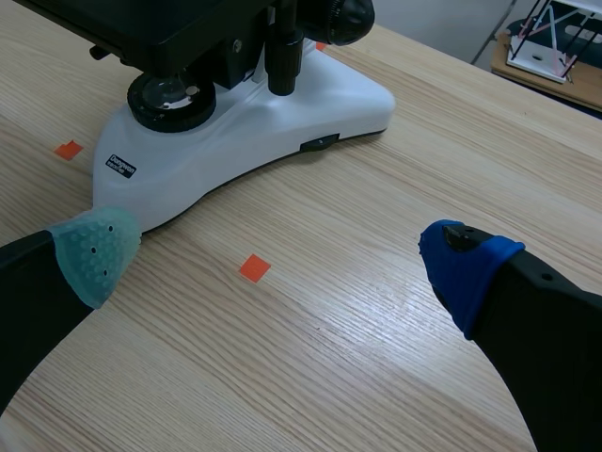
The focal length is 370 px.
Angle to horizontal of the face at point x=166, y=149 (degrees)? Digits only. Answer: 20
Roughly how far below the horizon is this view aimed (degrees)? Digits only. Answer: 59
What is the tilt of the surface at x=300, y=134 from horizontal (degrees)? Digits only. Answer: 84
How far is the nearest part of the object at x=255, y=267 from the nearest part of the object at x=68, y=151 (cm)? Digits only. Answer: 19.7
